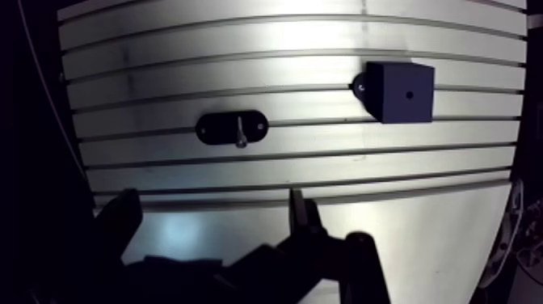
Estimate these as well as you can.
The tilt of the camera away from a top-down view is 19 degrees.
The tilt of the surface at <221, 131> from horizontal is 16 degrees.
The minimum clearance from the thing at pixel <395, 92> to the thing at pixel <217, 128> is 13.8 cm.
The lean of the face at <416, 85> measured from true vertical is 88 degrees.
